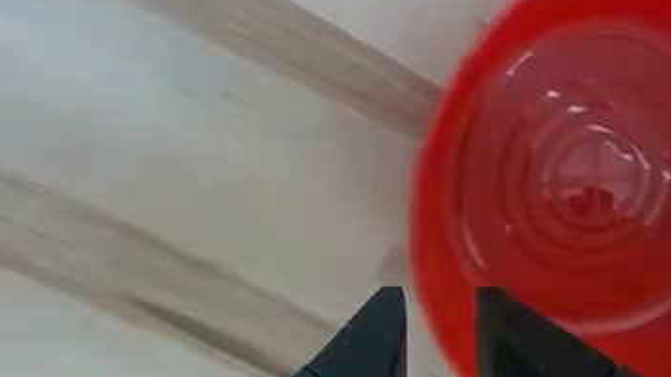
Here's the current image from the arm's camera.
Measured from the camera, the farther of the spot at (18, 337) and the spot at (518, 370) is the spot at (18, 337).
The distance from the camera to the spot at (623, 54) is 0.16 meters.
Measured from the camera, the spot at (610, 276) is 0.17 meters away.
In camera coordinates, the spot at (43, 177) has a depth of 0.17 meters.
From the viewpoint of this photo, the spot at (306, 164) is 0.17 meters away.
The distance separating the spot at (610, 276) and the spot at (306, 164) is roughly 0.09 meters.
